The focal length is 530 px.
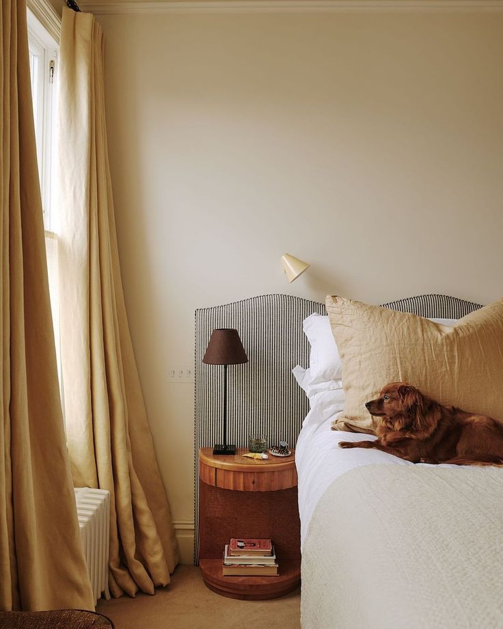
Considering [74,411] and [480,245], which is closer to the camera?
[74,411]

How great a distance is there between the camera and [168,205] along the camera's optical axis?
8.77 feet

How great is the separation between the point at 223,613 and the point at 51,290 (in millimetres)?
1529

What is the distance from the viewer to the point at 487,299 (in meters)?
2.66

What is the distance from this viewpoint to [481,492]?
4.08 feet

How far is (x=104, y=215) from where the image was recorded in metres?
2.41

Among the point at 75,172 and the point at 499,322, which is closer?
the point at 499,322

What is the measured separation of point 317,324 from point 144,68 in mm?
1562

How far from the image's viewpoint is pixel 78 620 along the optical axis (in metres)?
1.17

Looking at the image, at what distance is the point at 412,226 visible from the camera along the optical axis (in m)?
2.66

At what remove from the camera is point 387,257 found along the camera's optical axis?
105 inches

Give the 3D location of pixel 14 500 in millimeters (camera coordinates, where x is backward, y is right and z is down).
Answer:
(-1467, -662, 517)

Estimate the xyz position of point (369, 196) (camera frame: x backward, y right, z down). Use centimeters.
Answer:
(-266, 60, -60)

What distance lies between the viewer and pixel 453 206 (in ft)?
8.74

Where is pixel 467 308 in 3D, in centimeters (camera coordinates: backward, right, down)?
(-262, 108, -3)

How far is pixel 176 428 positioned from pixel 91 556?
80 cm

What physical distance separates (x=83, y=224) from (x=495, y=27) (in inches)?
88.8

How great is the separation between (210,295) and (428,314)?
1089 millimetres

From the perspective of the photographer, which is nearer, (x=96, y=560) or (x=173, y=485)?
(x=96, y=560)

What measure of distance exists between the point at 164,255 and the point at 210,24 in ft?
3.90

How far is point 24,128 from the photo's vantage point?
5.36 ft
